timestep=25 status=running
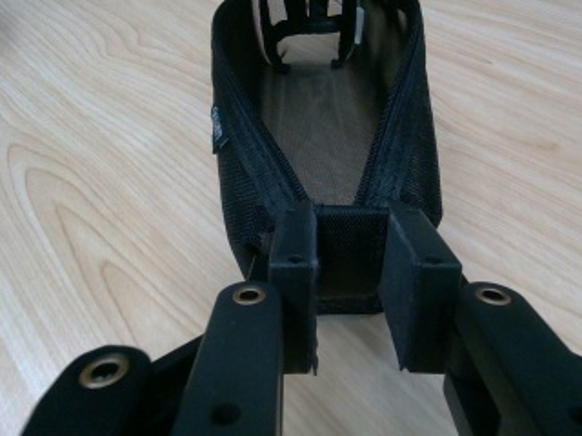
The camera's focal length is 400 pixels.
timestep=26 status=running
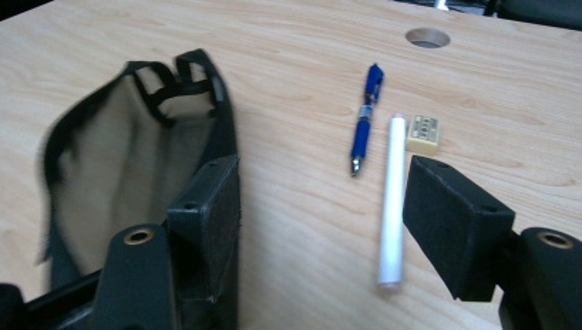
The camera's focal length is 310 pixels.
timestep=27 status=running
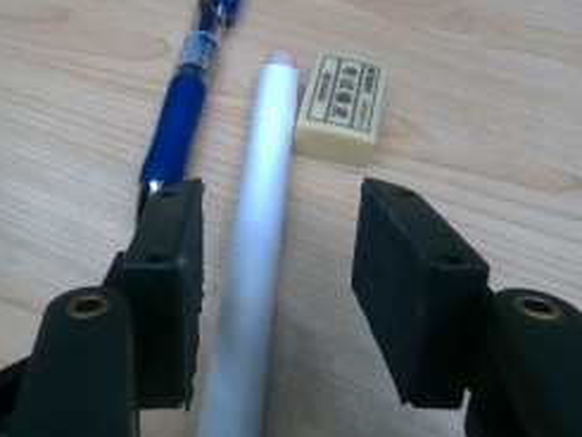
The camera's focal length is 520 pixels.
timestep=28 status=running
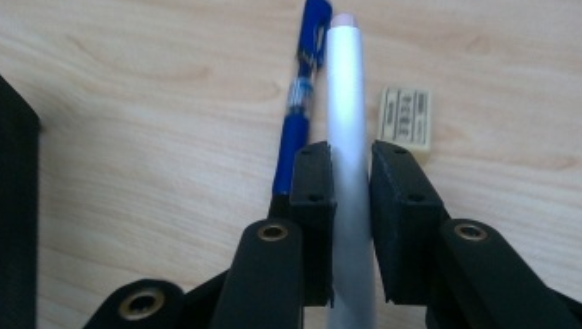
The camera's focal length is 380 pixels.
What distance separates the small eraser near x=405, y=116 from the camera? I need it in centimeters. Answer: 15.5 cm.
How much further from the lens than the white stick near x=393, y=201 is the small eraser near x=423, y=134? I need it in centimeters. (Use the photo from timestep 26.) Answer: 3.4 cm.
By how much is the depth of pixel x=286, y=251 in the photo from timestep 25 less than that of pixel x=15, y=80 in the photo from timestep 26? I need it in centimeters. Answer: 26.0 cm.
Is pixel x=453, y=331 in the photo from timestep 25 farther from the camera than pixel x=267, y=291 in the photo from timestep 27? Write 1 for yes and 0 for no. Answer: 0
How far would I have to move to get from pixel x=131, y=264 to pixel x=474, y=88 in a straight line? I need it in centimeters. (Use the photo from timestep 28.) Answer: 17.0 cm.
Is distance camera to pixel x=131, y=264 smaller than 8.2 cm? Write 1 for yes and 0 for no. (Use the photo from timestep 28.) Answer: 0
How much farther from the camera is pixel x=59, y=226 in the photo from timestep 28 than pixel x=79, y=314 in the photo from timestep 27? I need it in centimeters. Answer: 9.8 cm.
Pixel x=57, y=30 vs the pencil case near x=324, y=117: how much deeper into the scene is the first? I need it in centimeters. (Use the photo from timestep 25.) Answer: 8.8 cm.
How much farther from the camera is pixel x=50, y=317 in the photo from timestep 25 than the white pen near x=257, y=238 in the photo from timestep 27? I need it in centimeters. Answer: 4.3 cm.
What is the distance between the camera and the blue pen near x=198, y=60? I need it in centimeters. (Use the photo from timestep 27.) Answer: 15.5 cm.
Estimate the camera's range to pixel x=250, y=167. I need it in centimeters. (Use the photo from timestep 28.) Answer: 16.6 cm.
